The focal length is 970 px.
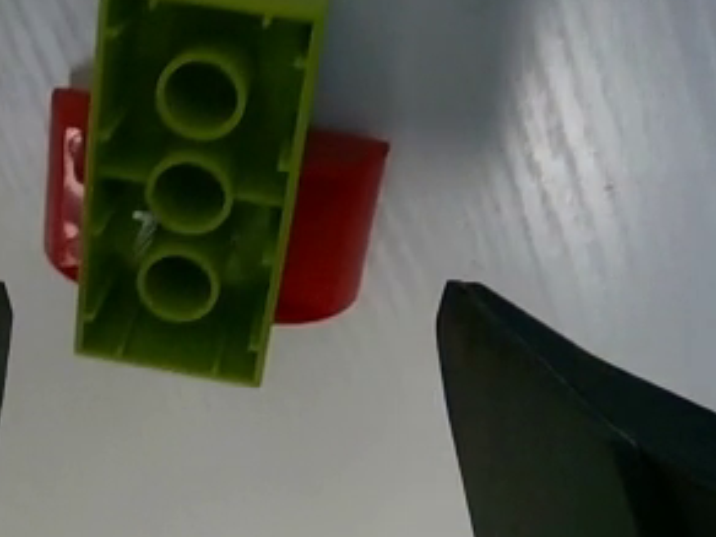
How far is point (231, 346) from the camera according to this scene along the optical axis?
0.158 metres

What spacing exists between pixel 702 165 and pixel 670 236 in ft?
0.050

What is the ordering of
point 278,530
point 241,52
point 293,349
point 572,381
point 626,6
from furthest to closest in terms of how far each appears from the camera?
point 278,530 > point 293,349 > point 626,6 > point 241,52 > point 572,381

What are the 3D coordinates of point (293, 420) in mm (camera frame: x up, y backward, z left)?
(-33, -214, 15)

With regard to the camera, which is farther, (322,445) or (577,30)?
(322,445)

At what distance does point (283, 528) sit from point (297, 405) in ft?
0.116

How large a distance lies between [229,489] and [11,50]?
110 millimetres

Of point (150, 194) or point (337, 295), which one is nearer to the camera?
point (150, 194)

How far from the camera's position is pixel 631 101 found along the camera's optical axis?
17.8cm

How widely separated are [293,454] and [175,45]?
0.110m

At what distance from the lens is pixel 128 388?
8.28 inches

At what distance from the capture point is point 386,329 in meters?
0.202

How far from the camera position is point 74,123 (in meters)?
0.169

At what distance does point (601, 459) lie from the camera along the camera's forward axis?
9.1 cm

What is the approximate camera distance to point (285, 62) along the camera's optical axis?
138 mm

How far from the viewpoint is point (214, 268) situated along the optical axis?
14.9 cm

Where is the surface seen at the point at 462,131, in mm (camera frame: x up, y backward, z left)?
(26, -180, -19)

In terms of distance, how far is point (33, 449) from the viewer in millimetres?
219

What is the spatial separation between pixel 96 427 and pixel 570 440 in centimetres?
14.2

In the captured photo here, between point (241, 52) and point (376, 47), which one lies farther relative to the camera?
point (376, 47)

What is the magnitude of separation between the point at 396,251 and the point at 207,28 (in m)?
0.071

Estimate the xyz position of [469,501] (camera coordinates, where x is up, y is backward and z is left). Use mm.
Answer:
(-32, -139, -15)

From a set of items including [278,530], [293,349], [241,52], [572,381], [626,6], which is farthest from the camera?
[278,530]
